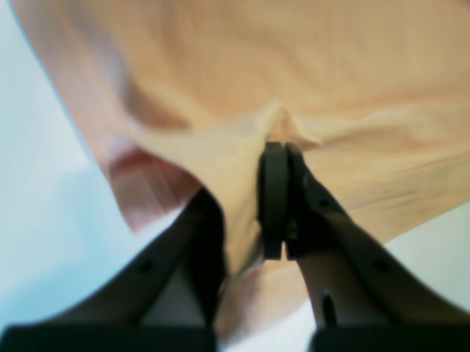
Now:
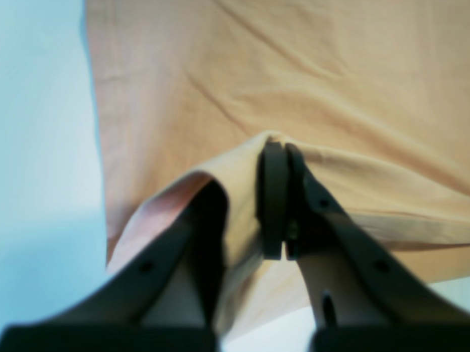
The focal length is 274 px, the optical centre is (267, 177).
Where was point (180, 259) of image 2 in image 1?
on the gripper
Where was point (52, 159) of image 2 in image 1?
out of view
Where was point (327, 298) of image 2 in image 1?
on the gripper
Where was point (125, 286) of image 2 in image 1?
on the gripper
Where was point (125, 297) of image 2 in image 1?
on the gripper
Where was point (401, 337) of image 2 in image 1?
on the gripper
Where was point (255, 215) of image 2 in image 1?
moved
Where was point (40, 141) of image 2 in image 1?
out of view
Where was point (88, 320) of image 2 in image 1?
on the gripper
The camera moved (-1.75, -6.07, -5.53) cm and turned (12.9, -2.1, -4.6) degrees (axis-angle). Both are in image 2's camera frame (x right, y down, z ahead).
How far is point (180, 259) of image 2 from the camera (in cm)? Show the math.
Match in image 1: it moves with the camera, so can't triangulate
Depth by eye ≈ 6.7 cm
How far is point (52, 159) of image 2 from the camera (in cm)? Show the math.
Match in image 1: out of view, so can't triangulate
Depth by eye ≈ 18.7 cm
